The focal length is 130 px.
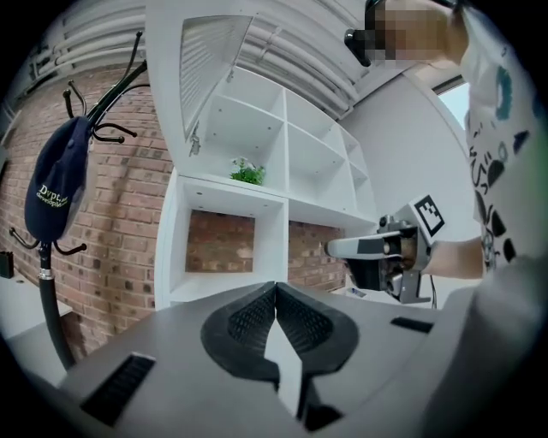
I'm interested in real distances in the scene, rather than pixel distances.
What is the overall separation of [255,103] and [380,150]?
1.13 m

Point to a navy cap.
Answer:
[56, 190]

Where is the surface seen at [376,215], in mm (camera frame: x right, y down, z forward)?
(645, -18, 694)

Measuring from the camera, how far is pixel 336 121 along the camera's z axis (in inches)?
54.17

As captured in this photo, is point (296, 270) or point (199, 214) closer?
point (199, 214)

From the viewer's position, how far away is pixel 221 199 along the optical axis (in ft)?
1.11

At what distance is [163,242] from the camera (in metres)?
0.20

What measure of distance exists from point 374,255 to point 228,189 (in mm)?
297

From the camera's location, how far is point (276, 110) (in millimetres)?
512

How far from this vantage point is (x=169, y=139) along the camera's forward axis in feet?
0.47

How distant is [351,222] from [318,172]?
36.1cm

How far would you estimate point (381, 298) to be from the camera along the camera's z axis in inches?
28.75

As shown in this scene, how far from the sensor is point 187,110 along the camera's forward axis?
6.44 inches

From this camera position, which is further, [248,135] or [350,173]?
[350,173]

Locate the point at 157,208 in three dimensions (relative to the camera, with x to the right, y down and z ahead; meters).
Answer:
(-0.478, -0.040, 0.421)

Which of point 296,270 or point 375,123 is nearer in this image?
point 296,270

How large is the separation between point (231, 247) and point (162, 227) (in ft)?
1.20

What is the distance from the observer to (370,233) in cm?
71.7
